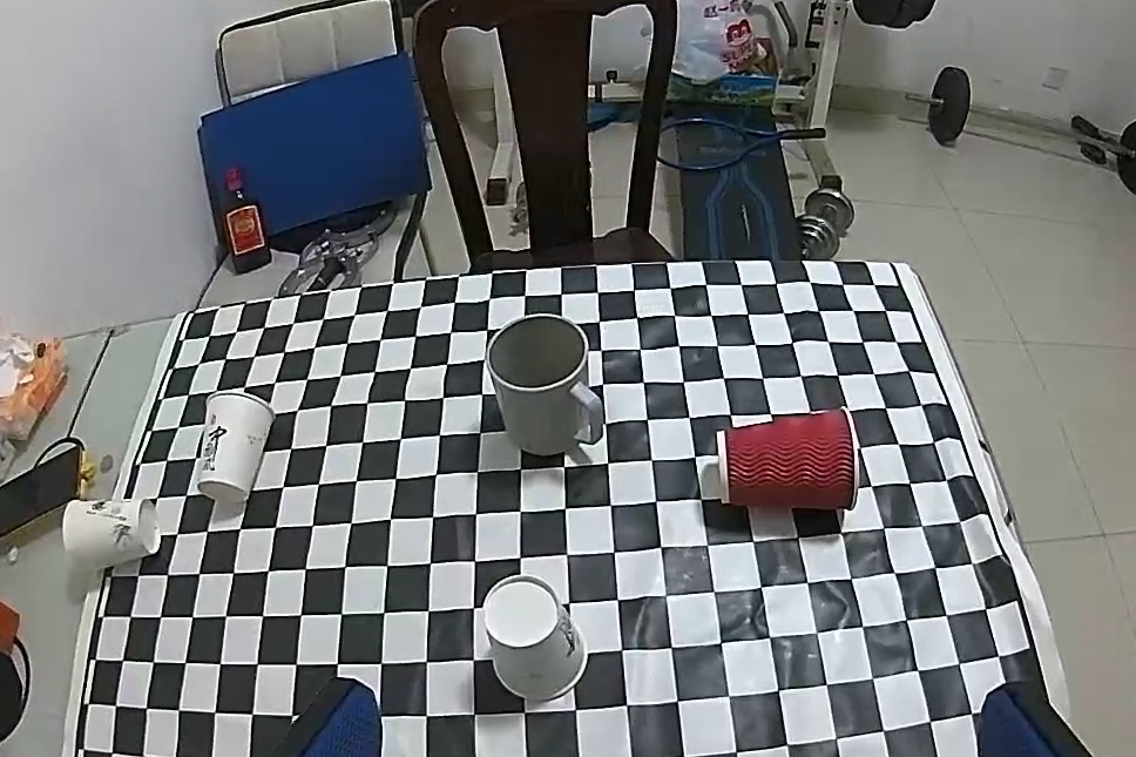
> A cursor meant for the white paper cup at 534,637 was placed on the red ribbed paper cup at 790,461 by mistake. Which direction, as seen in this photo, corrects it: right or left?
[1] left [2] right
1
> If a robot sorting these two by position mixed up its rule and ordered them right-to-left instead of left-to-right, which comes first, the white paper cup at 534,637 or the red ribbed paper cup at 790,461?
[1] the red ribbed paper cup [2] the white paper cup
1
